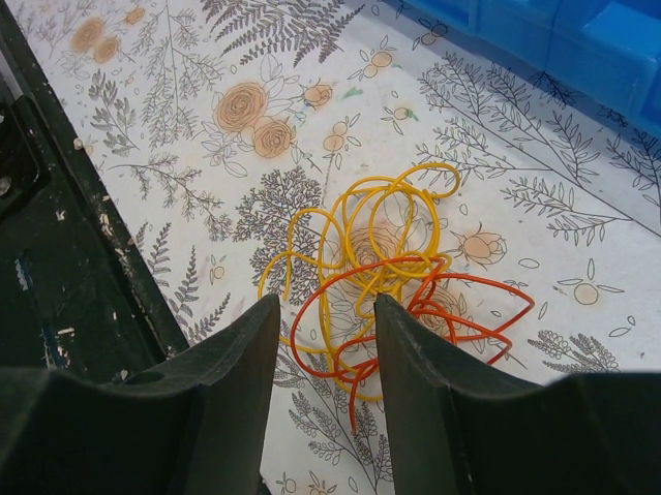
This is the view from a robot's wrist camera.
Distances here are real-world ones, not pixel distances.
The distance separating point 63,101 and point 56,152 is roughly 4.8 cm.
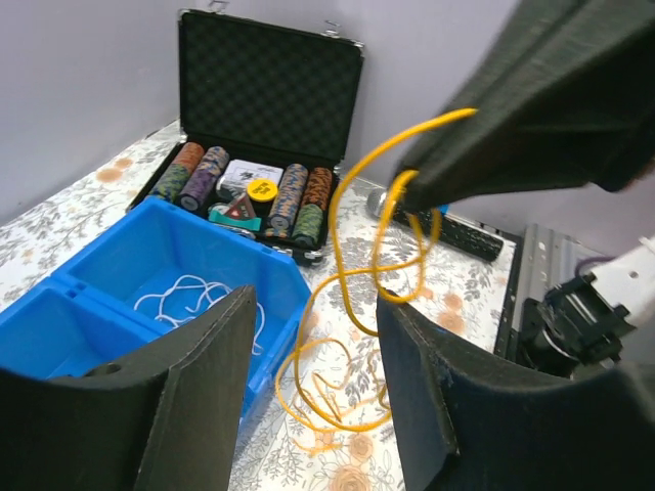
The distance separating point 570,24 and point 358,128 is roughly 67.0 cm.
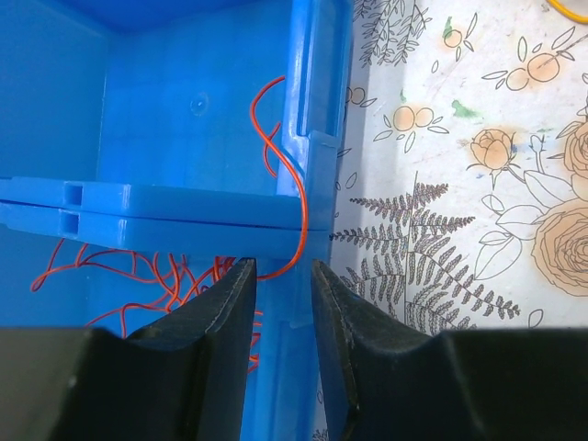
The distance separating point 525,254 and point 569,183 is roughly 3.4 cm.
